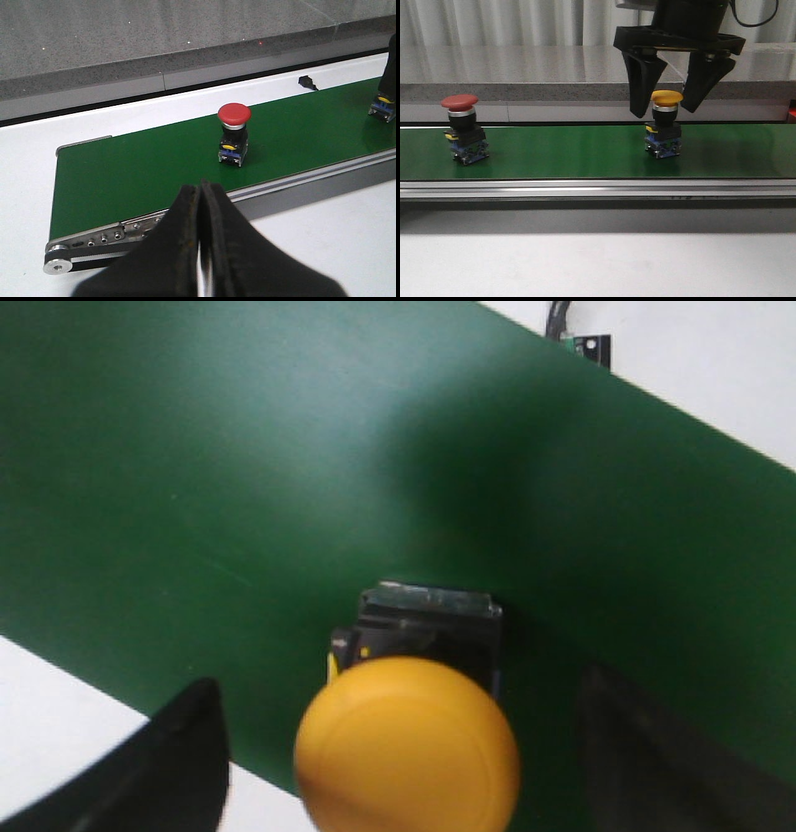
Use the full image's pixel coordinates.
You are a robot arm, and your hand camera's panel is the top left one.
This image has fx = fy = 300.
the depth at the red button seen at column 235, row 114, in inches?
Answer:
Maybe 13.1 inches.
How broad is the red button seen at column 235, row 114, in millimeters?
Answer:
Something like 37 millimeters.
